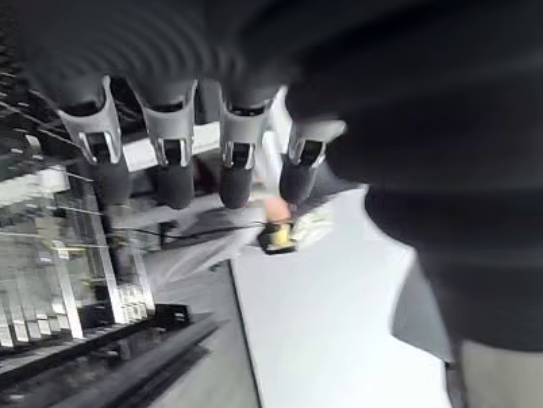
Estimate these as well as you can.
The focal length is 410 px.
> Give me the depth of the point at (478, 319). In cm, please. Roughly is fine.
~9cm.
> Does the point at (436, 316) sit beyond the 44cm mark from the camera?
No.
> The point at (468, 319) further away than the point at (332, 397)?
No.
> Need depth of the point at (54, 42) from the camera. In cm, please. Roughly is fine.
~7cm.
